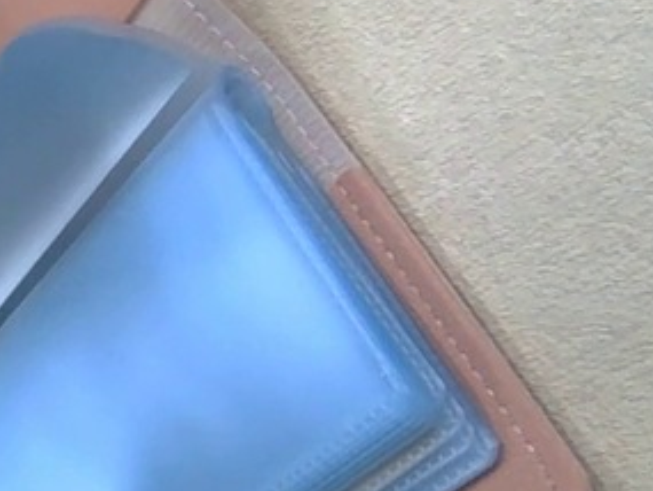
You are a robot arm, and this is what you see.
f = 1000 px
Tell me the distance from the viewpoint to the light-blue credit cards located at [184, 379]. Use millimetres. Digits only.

151

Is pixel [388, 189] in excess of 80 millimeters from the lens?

Yes.

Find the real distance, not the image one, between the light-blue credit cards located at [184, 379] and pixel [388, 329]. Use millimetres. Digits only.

33

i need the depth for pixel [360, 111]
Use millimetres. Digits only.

154

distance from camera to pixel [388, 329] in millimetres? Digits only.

140

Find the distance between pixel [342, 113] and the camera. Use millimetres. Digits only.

155

